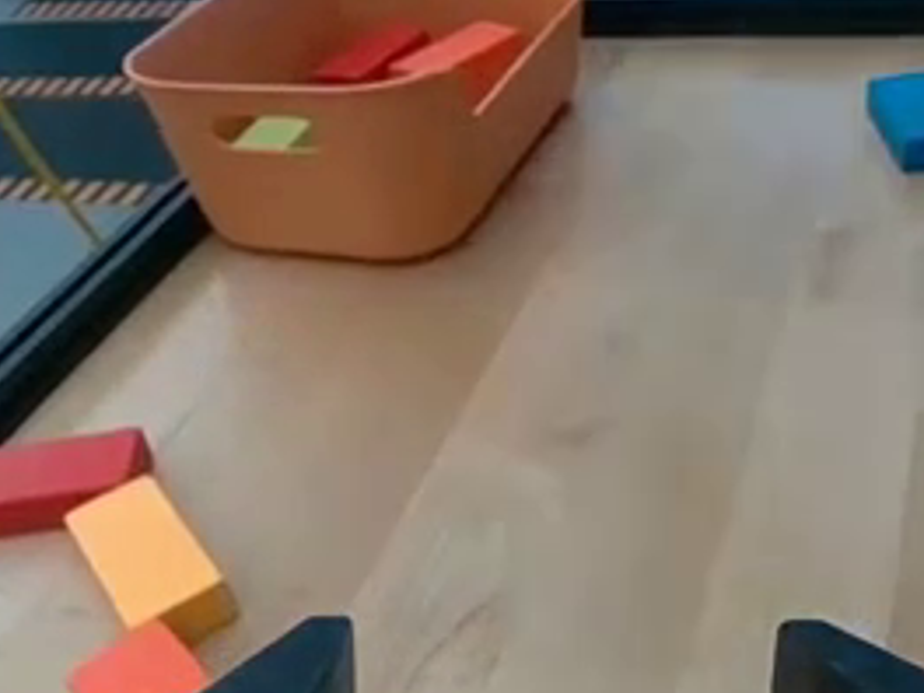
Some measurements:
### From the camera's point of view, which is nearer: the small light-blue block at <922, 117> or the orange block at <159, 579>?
the orange block

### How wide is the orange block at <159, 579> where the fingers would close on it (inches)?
Around 1 inch across.

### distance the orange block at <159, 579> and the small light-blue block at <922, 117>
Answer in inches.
Best guess: 13 inches.

